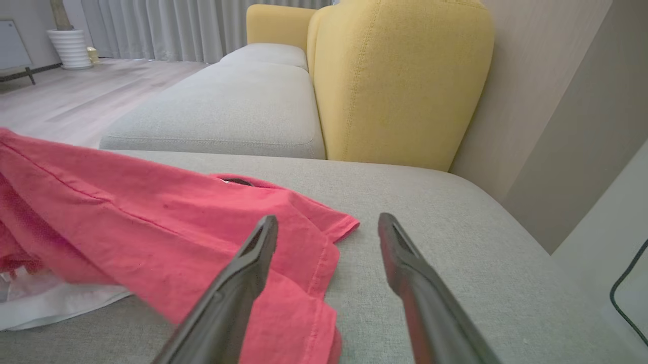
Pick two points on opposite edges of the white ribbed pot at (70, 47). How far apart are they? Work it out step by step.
True size: about 28.4 cm
Edge pixels: (57, 51), (85, 44)
Size in pixels = sqrt((85 - 57)^2 + (51 - 44)^2) = 29 px
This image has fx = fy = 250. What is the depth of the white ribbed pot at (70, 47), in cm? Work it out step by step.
Depth = focal length * true size / size in pixels = 250 * 28.4 / 29 = 244.8 cm
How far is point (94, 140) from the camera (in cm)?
124.8
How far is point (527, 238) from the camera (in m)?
0.360
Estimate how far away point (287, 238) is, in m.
0.235
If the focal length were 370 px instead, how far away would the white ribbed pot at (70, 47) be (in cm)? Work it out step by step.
Depth = focal length * true size / size in pixels = 370 * 28.4 / 29 = 362.3 cm
